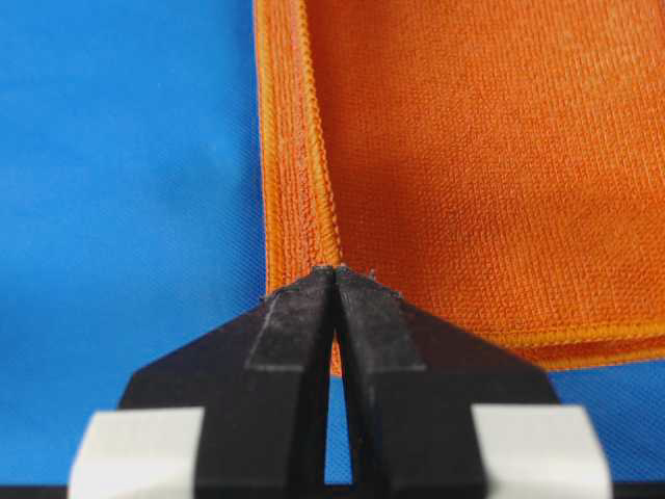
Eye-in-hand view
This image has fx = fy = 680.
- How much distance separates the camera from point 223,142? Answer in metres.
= 0.249
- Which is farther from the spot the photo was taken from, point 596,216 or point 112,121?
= point 112,121
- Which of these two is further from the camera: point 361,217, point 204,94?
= point 204,94
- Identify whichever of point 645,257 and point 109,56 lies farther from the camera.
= point 109,56
